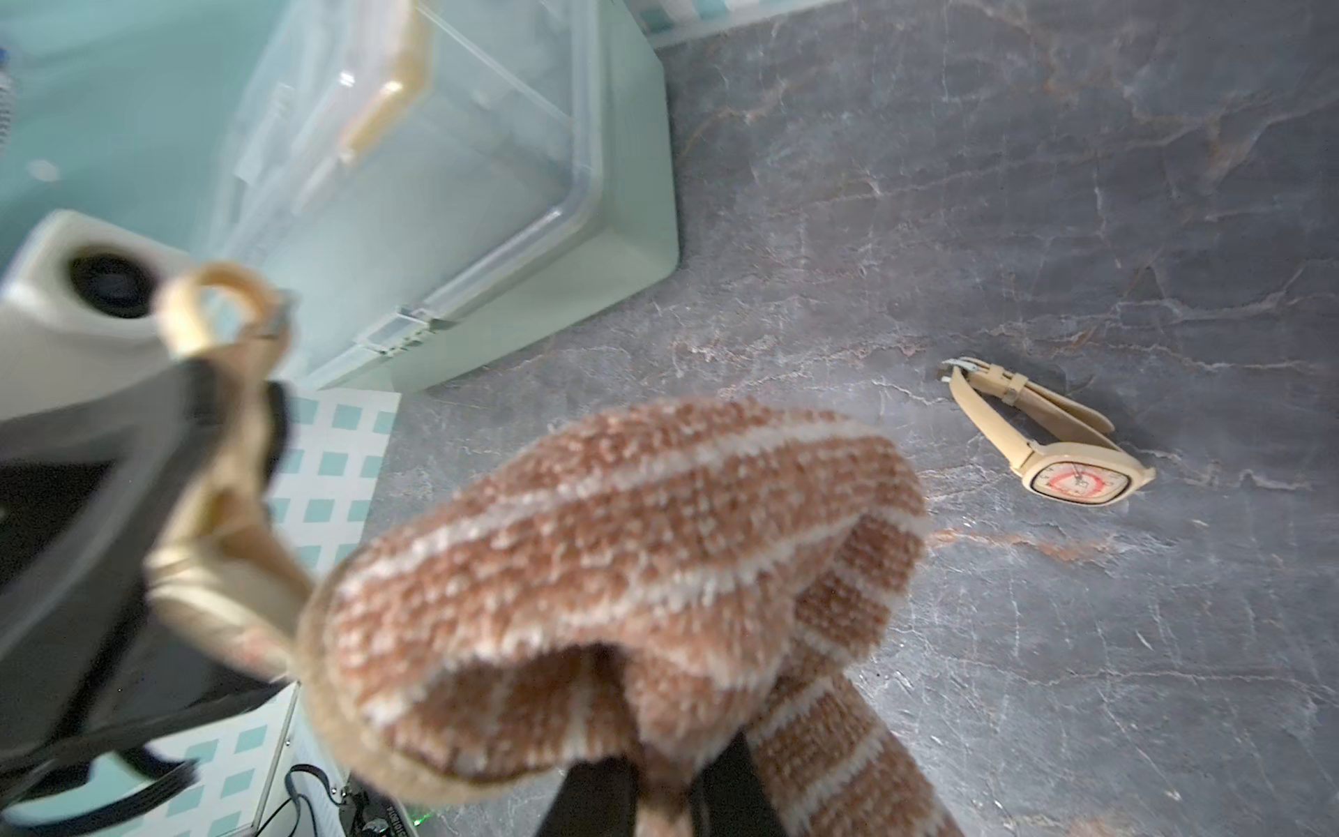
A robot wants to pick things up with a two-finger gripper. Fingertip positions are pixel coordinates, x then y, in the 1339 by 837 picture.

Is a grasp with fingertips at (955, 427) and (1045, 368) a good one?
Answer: Yes

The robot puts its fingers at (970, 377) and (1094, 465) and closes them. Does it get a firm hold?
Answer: No

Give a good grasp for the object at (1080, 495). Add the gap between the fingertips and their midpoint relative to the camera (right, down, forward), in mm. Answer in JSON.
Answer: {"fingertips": [[967, 456], [1094, 375]], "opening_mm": 58, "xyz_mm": [168, 5, 214]}

